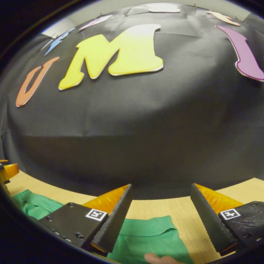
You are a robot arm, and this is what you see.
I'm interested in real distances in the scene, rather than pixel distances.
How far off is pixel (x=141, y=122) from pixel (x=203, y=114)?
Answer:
14.5 cm
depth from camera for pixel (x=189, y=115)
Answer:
23.6 cm
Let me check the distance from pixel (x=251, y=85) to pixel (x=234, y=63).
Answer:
9.0 cm
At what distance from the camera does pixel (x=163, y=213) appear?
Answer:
18.4 cm
